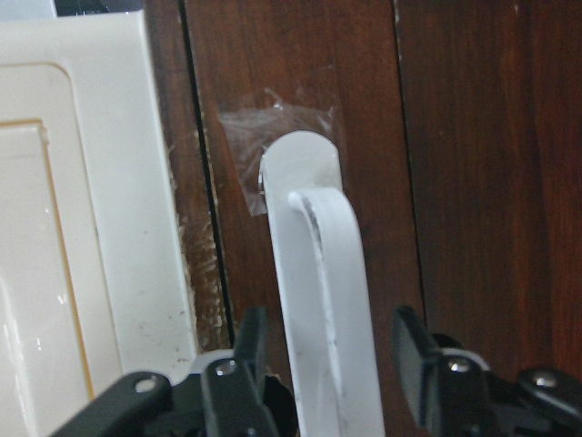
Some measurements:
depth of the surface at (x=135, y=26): 6.0 in
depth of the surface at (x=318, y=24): 6.4 in
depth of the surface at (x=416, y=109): 6.9 in
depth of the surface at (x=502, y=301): 7.5 in
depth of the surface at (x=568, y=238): 7.7 in
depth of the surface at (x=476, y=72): 7.1 in
